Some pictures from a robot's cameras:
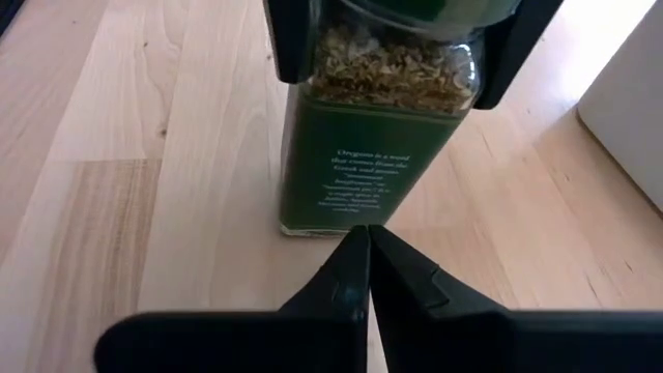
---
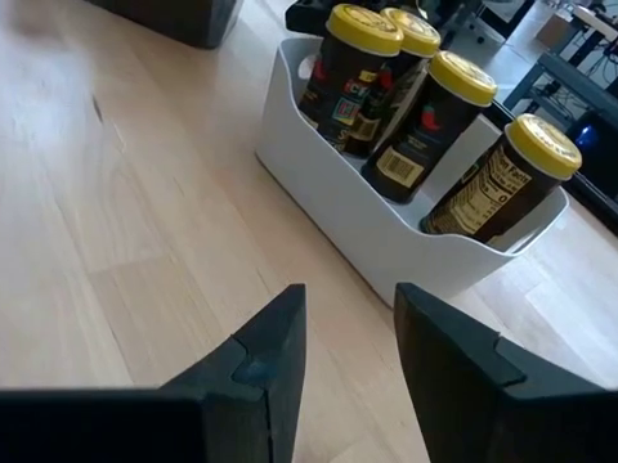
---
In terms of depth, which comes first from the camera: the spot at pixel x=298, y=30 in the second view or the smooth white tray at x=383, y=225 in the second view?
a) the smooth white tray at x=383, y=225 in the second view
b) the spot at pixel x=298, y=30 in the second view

a) the smooth white tray at x=383, y=225 in the second view

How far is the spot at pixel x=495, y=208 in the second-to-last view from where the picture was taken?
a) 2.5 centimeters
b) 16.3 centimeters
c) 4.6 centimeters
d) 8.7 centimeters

b) 16.3 centimeters

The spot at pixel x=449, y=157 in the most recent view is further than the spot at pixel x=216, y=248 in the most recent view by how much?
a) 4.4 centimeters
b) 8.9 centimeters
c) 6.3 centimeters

b) 8.9 centimeters

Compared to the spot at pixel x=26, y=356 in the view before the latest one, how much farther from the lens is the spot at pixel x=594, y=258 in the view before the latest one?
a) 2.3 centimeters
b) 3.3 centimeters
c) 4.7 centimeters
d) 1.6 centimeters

c) 4.7 centimeters

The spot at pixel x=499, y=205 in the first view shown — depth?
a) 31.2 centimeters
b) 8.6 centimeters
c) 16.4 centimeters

c) 16.4 centimeters

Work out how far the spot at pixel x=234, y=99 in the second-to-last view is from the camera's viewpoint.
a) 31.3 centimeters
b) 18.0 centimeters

b) 18.0 centimeters

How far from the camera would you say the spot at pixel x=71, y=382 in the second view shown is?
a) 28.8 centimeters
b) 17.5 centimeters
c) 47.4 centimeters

b) 17.5 centimeters

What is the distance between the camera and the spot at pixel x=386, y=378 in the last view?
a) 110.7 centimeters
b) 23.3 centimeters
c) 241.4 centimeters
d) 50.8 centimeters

b) 23.3 centimeters

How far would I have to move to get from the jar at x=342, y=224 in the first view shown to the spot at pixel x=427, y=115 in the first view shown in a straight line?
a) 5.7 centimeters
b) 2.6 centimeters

a) 5.7 centimeters

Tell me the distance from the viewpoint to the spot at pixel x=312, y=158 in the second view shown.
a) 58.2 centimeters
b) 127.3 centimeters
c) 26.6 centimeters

c) 26.6 centimeters

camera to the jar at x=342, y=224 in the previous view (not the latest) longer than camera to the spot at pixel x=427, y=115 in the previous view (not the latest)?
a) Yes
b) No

a) Yes

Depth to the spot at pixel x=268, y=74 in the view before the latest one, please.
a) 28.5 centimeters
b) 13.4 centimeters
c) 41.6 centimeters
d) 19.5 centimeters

d) 19.5 centimeters

